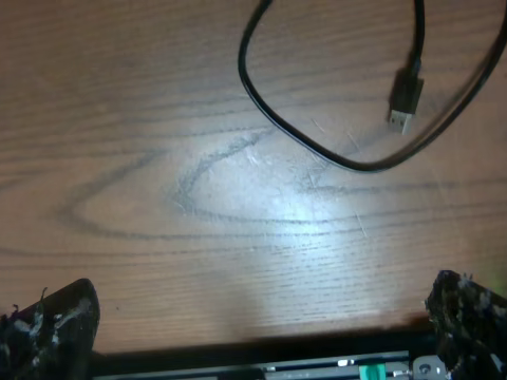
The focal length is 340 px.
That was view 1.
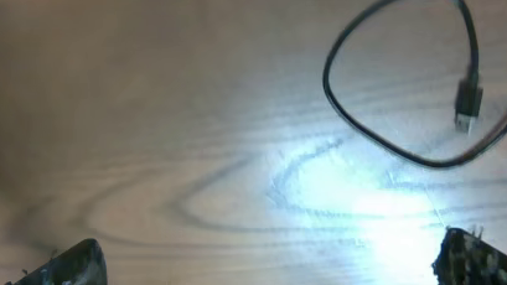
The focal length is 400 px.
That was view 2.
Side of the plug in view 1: right.
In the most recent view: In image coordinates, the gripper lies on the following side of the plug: left.
